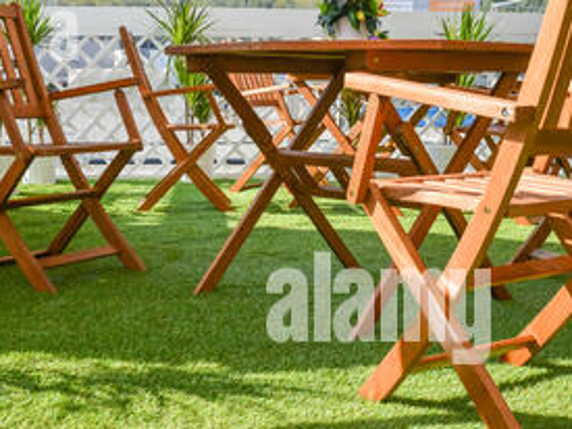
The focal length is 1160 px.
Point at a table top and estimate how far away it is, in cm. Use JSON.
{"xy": [358, 57], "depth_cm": 302.7}
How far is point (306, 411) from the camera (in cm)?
280.7
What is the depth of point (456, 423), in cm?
278.0
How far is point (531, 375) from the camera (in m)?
3.086
